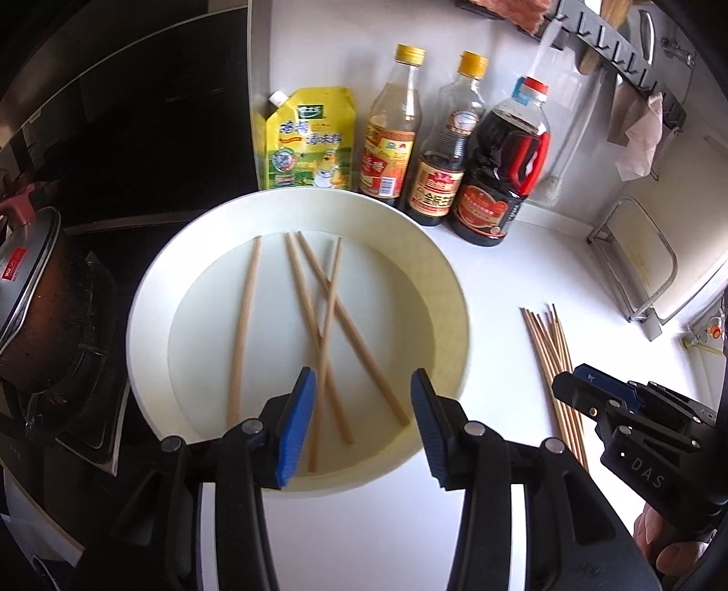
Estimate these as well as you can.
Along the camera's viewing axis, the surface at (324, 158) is 34.9 centimetres out.
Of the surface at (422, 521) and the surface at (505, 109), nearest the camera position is the surface at (422, 521).
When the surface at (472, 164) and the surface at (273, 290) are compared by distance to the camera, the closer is the surface at (273, 290).
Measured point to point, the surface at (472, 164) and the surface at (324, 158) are 20.4 centimetres apart.
